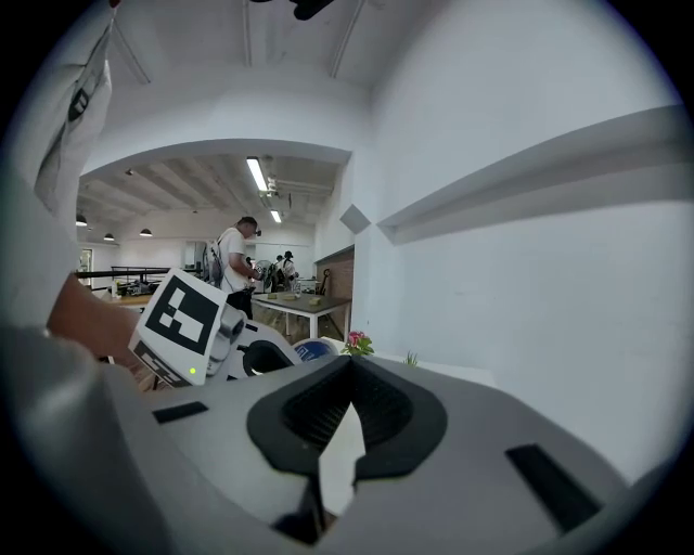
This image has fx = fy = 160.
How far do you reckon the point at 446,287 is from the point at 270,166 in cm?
Around 344.8 centimeters, point to point.
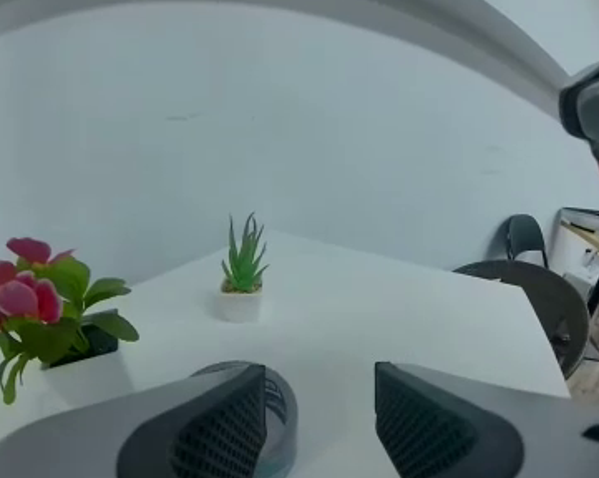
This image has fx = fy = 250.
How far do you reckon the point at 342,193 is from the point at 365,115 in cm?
Around 22.3 centimeters, point to point.
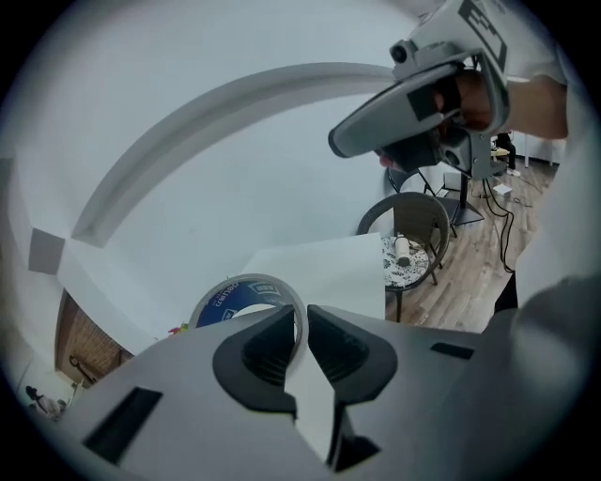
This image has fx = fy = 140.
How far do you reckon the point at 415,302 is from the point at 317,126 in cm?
Around 127.7 centimeters, point to point.
